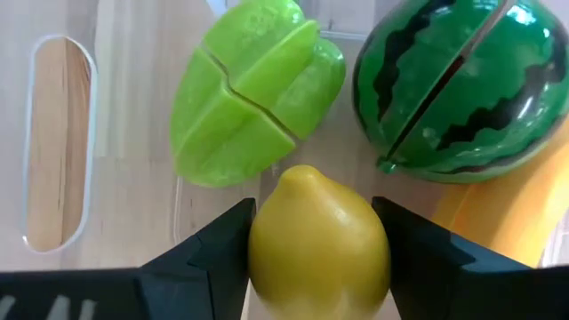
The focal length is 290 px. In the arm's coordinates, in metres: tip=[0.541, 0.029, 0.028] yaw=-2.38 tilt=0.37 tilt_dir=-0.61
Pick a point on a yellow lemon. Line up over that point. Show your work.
Yellow lemon: pixel (319, 235)
Going straight down, the gripper lands at: (315, 210)
Gap right in the image: about 0.001 m
Gap up in the image: about -0.001 m
Image right, in the arm's axes = (cos(yaw), sin(yaw)) = (cos(-2.38), sin(-2.38)) = (-0.724, -0.690)
Image up, in the arm's axes = (-sin(yaw), cos(yaw)) = (0.690, -0.724)
Move = gap right * image right + gap up * image up = 0.001 * (-0.724, -0.690) + (-0.001) * (0.690, -0.724) = (-0.001, 0.000) m
Target = tip + move = (0.541, 0.029) + (-0.001, 0.000) = (0.540, 0.029) m
Length of the move = sqrt((-0.001)^2 + 0.000^2) = 0.001 m
Lined up before the move (within 0.02 m)? 0.001 < 0.02, so yes
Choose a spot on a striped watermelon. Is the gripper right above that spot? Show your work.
Striped watermelon: pixel (462, 89)
Going straight down, the gripper lands at: (315, 210)
Gap right in the image: about 0.039 m
Gap up in the image: about 0.038 m
Image right, in the arm's axes = (cos(yaw), sin(yaw)) = (cos(-2.38), sin(-2.38)) = (-0.724, -0.690)
Image up, in the arm's axes = (-sin(yaw), cos(yaw)) = (0.690, -0.724)
Move = gap right * image right + gap up * image up = 0.039 * (-0.724, -0.690) + 0.038 * (0.690, -0.724) = (-0.002, -0.054) m
Target = tip + move = (0.541, 0.029) + (-0.002, -0.054) = (0.539, -0.025) m
Length of the move = sqrt((-0.002)^2 + (-0.054)^2) = 0.054 m
Lined up (within 0.02 m)? 0.054 >= 0.02, so no
